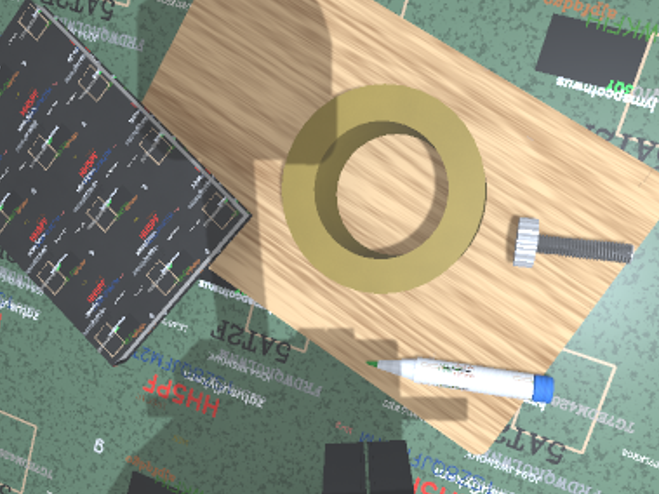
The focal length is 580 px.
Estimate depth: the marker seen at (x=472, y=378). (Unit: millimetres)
341 mm

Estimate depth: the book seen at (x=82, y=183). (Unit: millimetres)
412 mm

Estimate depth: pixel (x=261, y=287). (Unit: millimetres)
395 mm

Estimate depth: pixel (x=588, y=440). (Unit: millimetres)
339 mm

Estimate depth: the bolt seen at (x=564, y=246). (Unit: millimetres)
322 mm

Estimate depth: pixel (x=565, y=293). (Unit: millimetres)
340 mm

